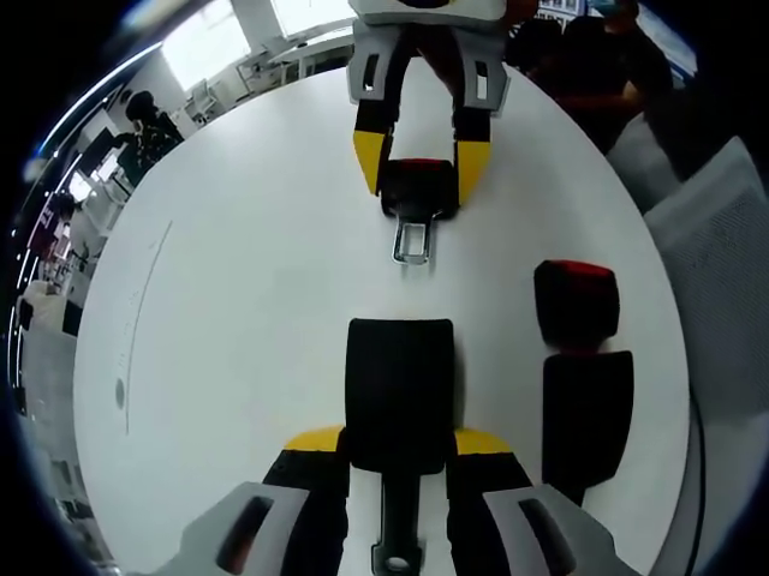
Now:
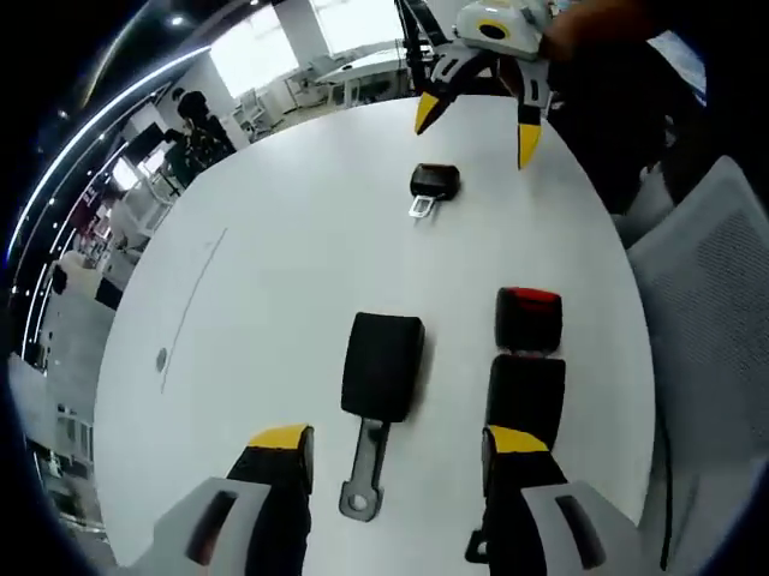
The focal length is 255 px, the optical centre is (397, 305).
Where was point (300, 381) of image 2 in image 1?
[285, 419]
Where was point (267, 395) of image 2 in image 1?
[244, 441]
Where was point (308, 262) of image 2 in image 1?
[267, 246]
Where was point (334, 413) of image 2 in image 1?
hidden
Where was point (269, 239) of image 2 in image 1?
[216, 225]
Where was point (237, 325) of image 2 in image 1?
[188, 346]
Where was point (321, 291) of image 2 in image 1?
[290, 284]
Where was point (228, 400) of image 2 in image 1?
[199, 449]
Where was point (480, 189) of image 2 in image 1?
hidden
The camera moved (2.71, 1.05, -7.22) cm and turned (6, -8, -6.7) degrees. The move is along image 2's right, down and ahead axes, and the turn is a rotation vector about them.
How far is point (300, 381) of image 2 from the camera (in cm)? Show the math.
Match in image 1: (285, 419)
Lens distortion: too large to triangulate
Depth ≈ 21.1 cm
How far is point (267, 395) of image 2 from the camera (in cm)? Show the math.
Match in image 1: (244, 441)
Lens distortion: too large to triangulate
Depth ≈ 21.1 cm
